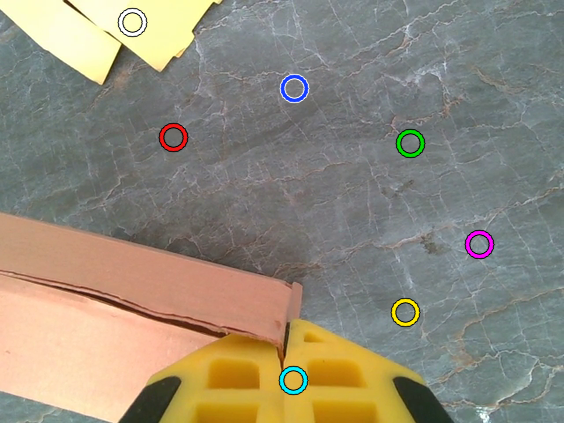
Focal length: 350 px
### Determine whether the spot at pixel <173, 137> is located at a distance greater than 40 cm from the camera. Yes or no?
no

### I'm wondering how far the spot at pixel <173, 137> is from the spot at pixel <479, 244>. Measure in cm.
20.2

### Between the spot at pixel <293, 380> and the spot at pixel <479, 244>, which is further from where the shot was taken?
spot at pixel <479, 244>

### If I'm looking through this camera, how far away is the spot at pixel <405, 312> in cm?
19.6

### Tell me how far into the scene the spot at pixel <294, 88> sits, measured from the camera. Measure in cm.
22.0

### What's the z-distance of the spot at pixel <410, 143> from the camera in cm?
20.2

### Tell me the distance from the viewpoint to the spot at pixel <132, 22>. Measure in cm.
22.0

